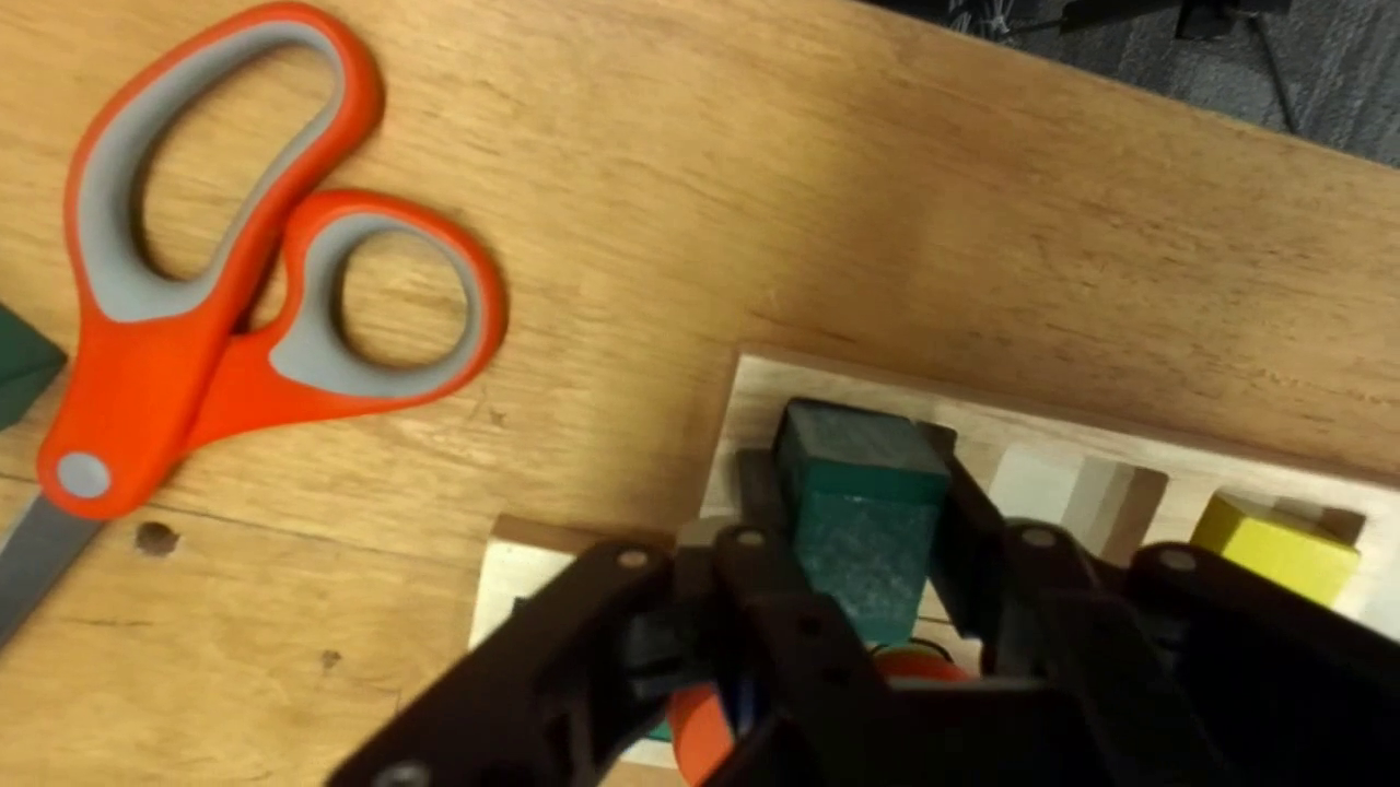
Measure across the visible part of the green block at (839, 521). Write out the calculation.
Physical size ≈ 2.8 cm
Edges: (787, 510), (933, 541)
Size in pixels = √((933 − 787)² + (541 − 510)²) = 149 px
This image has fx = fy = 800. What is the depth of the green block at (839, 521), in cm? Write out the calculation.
Depth = focal length × physical size / size in pixels = 800 × 2.8 / 149 = 15.0 cm
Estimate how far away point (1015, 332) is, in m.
0.174
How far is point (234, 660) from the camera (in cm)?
19.3
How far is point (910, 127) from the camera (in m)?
0.159
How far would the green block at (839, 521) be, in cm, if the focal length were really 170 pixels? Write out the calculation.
Depth = focal length × physical size / size in pixels = 170 × 2.8 / 149 = 3.2 cm
